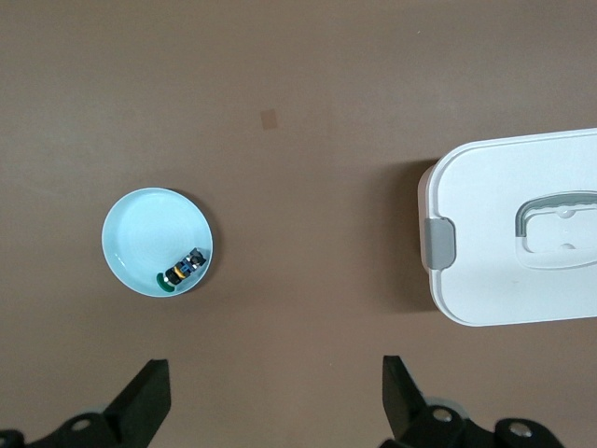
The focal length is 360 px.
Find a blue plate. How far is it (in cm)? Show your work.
Location: (154, 226)
Edge pixels: (102, 242), (212, 242)
Span in the image = 212 - 102 = 110 px
Physical span ≈ 18.5 cm
Depth = focal length · physical span / span in the image = 360 · 18.5 / 110 = 60.5 cm
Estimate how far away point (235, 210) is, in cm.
60.0
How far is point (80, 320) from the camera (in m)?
0.639
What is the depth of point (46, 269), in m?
0.625
